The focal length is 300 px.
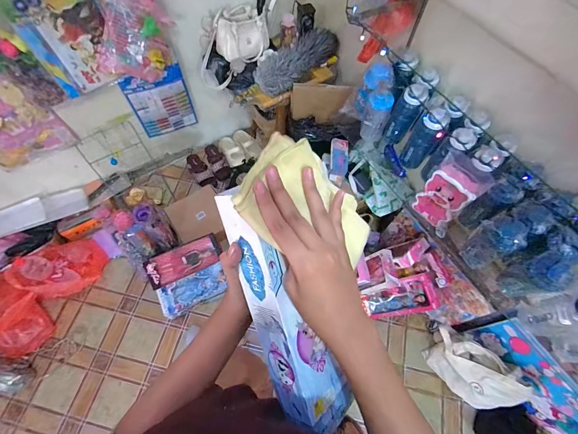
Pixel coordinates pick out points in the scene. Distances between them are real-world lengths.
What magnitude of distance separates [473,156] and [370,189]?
1.623ft

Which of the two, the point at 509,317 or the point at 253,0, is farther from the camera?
the point at 253,0

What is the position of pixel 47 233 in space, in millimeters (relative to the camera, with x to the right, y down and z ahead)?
(-1086, 75, 1343)

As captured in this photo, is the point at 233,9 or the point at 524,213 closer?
the point at 524,213

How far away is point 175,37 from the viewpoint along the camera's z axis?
120.9 centimetres

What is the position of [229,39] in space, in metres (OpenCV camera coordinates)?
(-0.239, -0.708, 1.192)

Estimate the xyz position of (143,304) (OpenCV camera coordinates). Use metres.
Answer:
(-0.660, 0.399, 1.353)

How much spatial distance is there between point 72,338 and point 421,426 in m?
1.523

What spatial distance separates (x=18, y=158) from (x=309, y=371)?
1.512m

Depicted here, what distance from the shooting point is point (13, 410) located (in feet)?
3.918

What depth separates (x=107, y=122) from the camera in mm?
1258

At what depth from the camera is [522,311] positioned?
2.770 feet

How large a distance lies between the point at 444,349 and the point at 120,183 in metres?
1.645

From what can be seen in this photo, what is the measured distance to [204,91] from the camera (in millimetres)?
1449

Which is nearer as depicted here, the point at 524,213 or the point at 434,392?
the point at 524,213

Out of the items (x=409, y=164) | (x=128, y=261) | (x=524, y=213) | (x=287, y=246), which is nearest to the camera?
(x=287, y=246)

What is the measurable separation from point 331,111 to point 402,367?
110.9cm

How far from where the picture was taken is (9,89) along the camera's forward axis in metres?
1.014

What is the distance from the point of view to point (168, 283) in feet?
4.305

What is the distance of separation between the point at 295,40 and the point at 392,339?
1327 mm

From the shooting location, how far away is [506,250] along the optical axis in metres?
0.724

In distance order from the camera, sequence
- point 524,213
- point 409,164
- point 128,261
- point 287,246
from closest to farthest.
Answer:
point 287,246, point 524,213, point 409,164, point 128,261

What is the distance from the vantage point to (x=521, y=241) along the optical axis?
0.697m
